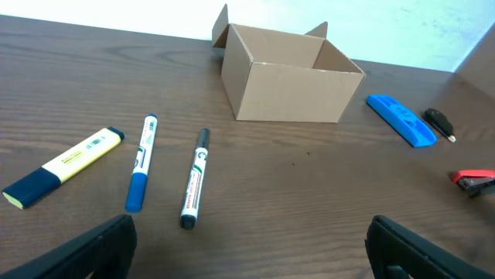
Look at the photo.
### What's the sideways correction so the jaws line up with the highlighter at x=43, y=180 in inches? Count left as positive.
7

### Need to know: does aligning with the blue marker at x=143, y=158 require a leftward move of the jaws?
yes

### Which way is the black cap at x=188, y=220, left or right of the gripper jaws?
left

### how far forward must the claw go to be level with the blue marker at x=143, y=158
Give it in inches.
7

### What's the range from the camera to the highlighter at x=43, y=180 in inches?
9

